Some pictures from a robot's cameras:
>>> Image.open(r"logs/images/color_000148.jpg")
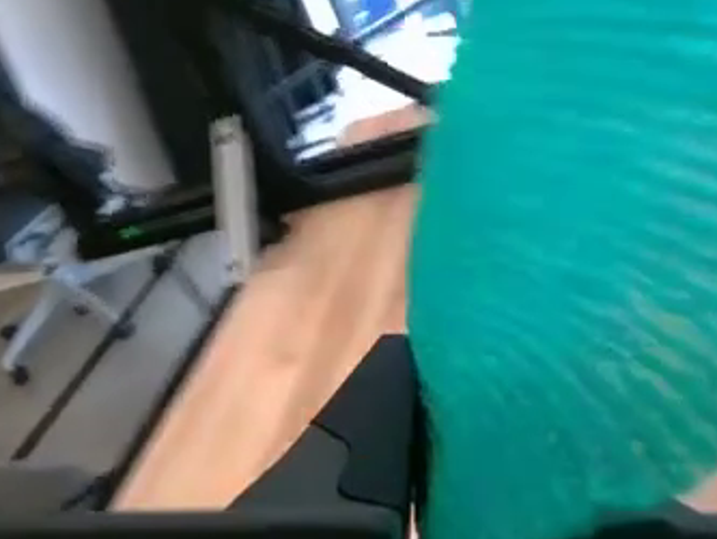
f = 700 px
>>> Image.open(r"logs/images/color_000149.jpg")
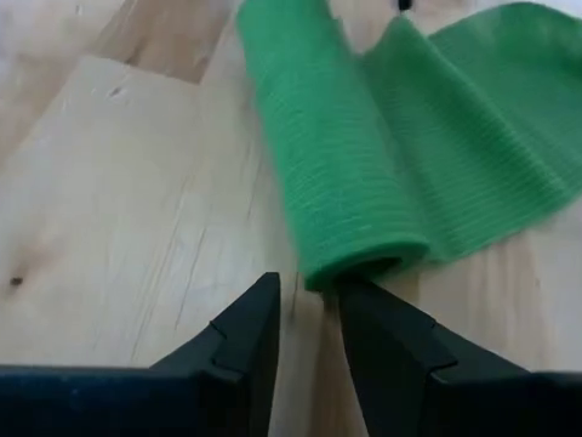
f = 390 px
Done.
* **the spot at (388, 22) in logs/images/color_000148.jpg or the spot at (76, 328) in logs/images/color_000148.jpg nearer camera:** The spot at (76, 328) in logs/images/color_000148.jpg.
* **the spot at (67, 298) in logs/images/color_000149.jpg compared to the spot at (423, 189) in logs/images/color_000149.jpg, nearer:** The spot at (67, 298) in logs/images/color_000149.jpg.
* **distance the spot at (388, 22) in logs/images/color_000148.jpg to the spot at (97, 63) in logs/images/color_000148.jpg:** 1298 mm.
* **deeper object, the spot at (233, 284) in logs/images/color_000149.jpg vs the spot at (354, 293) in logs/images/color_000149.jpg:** The spot at (233, 284) in logs/images/color_000149.jpg.
